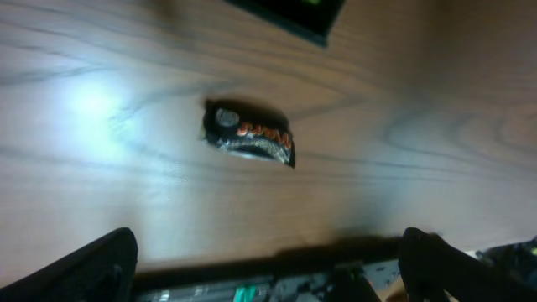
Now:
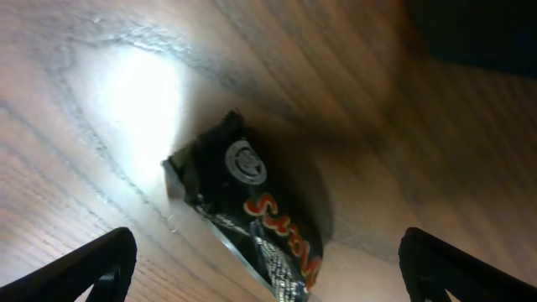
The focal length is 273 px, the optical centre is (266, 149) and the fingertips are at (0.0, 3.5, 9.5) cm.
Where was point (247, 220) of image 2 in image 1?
[243, 138]
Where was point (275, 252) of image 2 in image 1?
[266, 143]
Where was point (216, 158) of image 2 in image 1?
[213, 123]
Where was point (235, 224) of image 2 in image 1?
[240, 142]
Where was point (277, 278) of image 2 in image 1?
[274, 153]
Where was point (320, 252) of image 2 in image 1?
[285, 130]
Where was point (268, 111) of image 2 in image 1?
[218, 89]
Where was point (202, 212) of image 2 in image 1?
[224, 146]
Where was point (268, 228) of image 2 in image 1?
[253, 135]
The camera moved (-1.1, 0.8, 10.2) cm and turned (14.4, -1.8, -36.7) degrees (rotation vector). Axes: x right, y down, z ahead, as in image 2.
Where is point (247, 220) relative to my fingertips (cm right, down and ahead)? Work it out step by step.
Same point in image 1: (243, 138)
Lens distortion: small
Without the rotation = (243, 138) rotated by (-14.4, 1.8, 36.7) degrees = (241, 194)
Shift in y = 194 - 220 = -26 px
Pixels from centre = 194 - 149 = 45 px
Depth = (focal length · move down - pixels from centre · move ahead) / shift = (273 · 0.8 - 45 · 10.2) / (-26) = (218.4 - 459) / (-26) = -240.6 / (-26) = 9.3 cm
Right of the camera = (x - centre x) · depth / focal length = (247 - 266) · 9.3 / 273 = -0.6 cm
Down from the camera = (y - centre y) · depth / focal length = (220 - 149) · 9.3 / 273 = 2.4 cm
From the fingertips = (right, down, depth) - fingertips = (-0.6, 2.4, 9.3) - (0.0, 3.5, 9.5) = (-0.6, -1.1, -0.2) cm
Between the fingers? maybe
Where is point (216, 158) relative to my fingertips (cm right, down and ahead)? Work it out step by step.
Same point in image 1: (213, 123)
Lens distortion: small, but there's too little parallax to triangulate reliably
Estimated depth ≈ 8.4 cm
Right of the camera = (x - centre x) · depth / focal length = (216 - 266) · 8.4 / 273 = -1.5 cm
Down from the camera = (y - centre y) · depth / focal length = (158 - 149) · 8.4 / 273 = 0.3 cm
From the fingertips = (right, down, depth) - fingertips = (-1.5, 0.3, 8.4) - (0.0, 3.5, 9.5) = (-1.5, -3.2, -1.1) cm
Between the fingers? no
